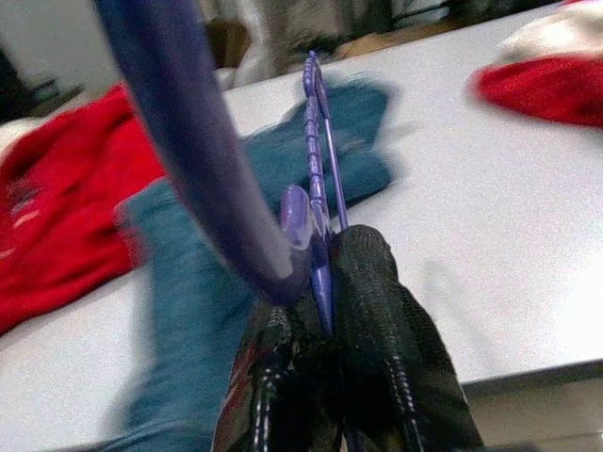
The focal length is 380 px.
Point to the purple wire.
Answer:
(316,179)

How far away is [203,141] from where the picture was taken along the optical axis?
1.80 inches

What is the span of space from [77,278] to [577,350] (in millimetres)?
345

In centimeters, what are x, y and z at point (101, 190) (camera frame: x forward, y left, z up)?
(39.0, 20.7, 3.2)

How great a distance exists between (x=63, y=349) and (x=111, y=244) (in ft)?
0.325

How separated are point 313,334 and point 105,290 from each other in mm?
282

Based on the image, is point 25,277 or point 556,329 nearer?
point 556,329

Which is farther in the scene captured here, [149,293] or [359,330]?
[149,293]

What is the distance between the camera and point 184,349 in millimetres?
197

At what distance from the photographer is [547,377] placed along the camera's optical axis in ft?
0.625

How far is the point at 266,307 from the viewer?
0.213 ft

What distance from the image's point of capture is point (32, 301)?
294 mm

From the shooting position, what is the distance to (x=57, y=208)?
0.368 m

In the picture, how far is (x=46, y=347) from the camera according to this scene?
260 millimetres

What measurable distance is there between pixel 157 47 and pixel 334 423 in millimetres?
59

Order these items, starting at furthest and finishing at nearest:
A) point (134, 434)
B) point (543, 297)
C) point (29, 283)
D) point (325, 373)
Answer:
1. point (29, 283)
2. point (543, 297)
3. point (134, 434)
4. point (325, 373)

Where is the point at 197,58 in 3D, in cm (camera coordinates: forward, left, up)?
(4.3, 1.2, 1.8)

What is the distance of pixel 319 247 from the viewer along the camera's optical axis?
8.0 centimetres
